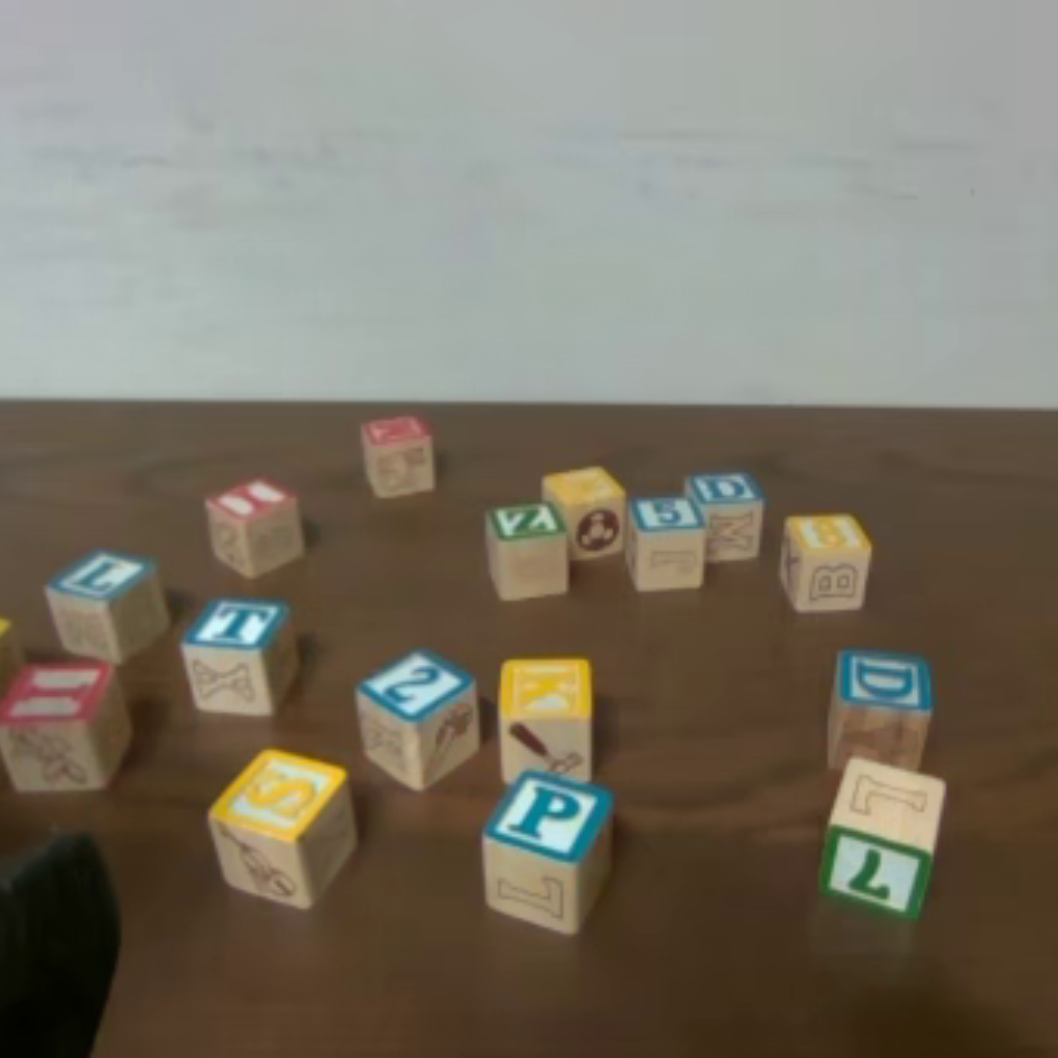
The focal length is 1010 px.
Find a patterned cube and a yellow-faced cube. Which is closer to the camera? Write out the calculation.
Patterned cube: at (415, 698), depth ≈ 33.4 cm
Yellow-faced cube: at (823, 558), depth ≈ 42.7 cm
Depths: 33.4 < 42.7
Closer: patterned cube
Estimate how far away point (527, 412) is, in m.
0.617
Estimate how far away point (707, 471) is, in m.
0.555
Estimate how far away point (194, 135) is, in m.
0.545
